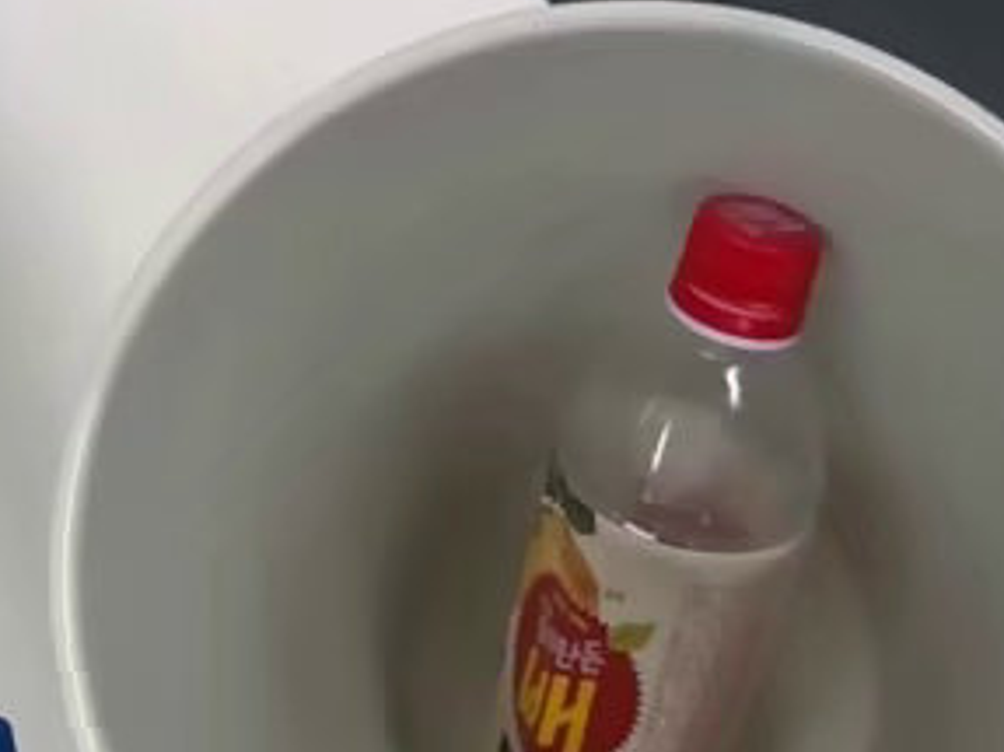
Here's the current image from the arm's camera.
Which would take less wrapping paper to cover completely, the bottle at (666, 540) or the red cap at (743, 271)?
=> the red cap
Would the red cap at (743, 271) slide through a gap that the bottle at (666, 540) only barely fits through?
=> yes
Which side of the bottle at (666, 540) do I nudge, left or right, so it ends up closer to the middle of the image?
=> right
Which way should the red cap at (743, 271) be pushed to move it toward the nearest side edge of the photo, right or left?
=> right
